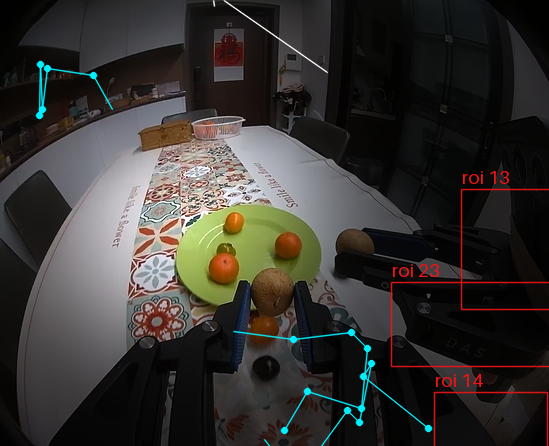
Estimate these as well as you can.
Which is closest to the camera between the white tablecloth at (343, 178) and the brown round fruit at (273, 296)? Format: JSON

{"value": "brown round fruit"}

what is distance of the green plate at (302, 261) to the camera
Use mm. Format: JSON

{"value_mm": 302}

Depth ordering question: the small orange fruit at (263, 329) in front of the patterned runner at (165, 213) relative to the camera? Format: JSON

{"value": true}

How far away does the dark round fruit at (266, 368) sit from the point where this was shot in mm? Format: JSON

{"value_mm": 179}

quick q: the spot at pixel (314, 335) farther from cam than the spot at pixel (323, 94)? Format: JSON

{"value": false}

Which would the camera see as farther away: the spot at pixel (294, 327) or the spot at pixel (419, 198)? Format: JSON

{"value": "spot at pixel (419, 198)"}

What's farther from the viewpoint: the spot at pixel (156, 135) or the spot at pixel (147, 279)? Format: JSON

{"value": "spot at pixel (156, 135)"}

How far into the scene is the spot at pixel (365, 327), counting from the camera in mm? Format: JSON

{"value_mm": 232}

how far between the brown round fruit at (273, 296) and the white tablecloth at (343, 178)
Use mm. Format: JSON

{"value_mm": 537}

